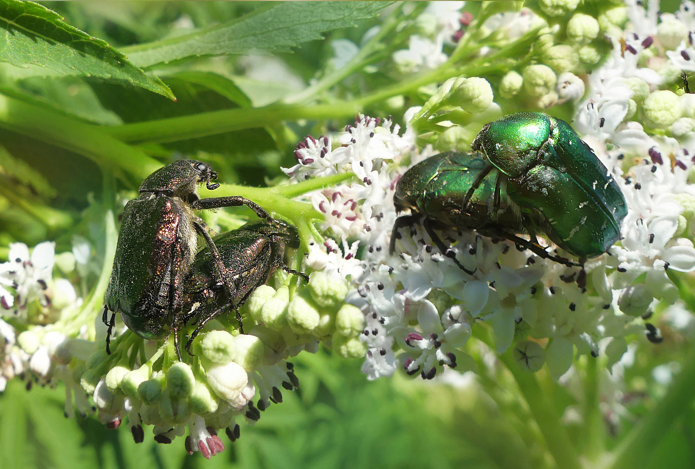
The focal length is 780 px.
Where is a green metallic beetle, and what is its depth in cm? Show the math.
Position in the image: (162, 247)
Opposite edges: (109, 351), (200, 161)
Apparent size = √((200 - 109)² + (351 - 161)²) = 211 px
True size ≈ 2.1 cm
Depth = focal length × true size / apparent size = 780 × 2.1 / 211 = 7.8 cm
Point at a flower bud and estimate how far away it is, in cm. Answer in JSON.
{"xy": [230, 384], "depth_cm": 7.3}
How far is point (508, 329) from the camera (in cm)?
7.7
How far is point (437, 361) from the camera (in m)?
0.078
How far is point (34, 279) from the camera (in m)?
0.090
